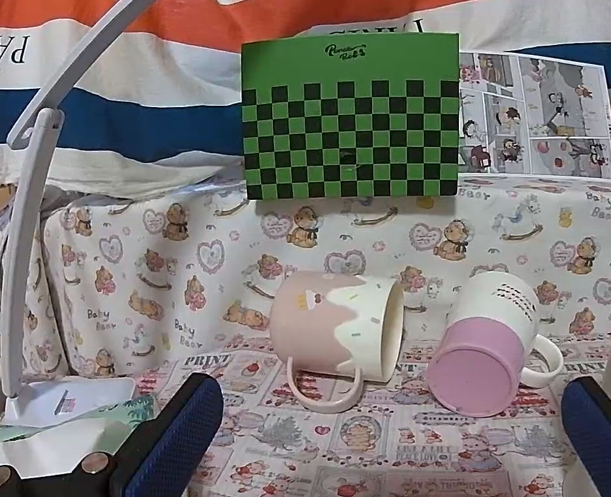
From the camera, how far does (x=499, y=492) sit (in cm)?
17.7

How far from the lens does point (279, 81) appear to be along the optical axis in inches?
11.75

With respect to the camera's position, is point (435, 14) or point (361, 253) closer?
point (361, 253)

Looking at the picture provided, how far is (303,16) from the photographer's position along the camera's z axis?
35.8 cm

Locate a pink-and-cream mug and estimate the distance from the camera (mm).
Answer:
(335, 330), 282 mm

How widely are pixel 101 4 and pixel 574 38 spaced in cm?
55.5

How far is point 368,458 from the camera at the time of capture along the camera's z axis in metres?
0.226

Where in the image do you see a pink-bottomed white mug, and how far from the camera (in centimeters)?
[482,354], 22.8 centimeters

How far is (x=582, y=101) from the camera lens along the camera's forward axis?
374mm

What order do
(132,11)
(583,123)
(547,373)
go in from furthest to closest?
(583,123)
(547,373)
(132,11)

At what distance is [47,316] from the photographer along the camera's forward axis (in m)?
0.430

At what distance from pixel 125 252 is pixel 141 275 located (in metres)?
0.030

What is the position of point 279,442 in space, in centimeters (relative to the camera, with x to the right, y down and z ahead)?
(-2.2, 12.9, 24.8)

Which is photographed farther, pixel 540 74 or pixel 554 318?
pixel 540 74

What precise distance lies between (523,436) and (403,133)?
0.783 ft

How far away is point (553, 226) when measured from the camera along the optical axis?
1.005 ft

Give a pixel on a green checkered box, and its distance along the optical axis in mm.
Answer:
[350,116], 297 mm

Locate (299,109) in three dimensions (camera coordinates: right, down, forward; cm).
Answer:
(-0.8, -10.8, 30.3)

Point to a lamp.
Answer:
[31,216]

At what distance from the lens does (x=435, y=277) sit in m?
0.346

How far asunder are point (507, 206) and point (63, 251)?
0.469 meters
